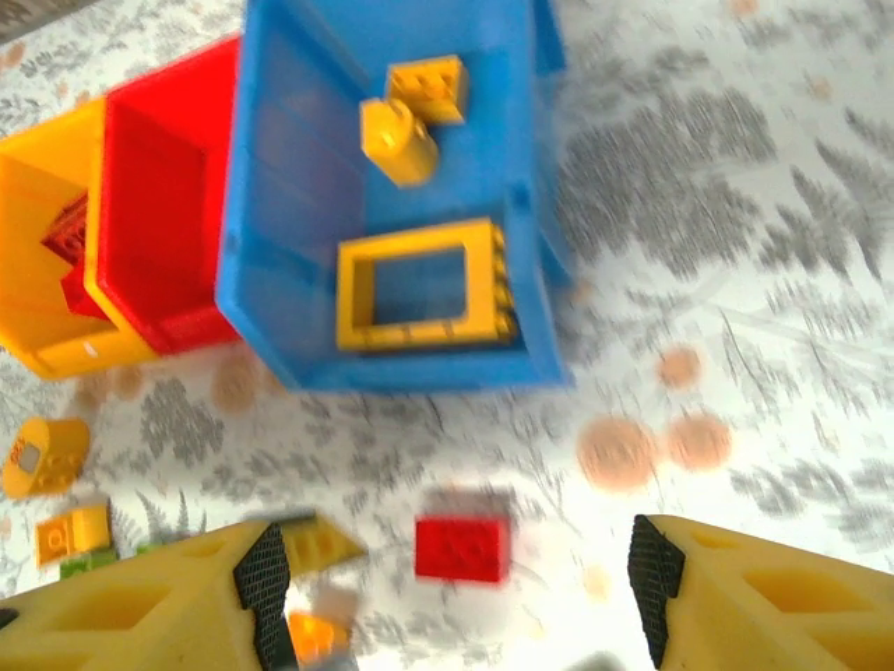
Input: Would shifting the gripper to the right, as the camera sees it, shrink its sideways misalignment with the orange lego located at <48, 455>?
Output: no
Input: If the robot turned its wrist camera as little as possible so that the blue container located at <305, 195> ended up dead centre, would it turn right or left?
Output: left
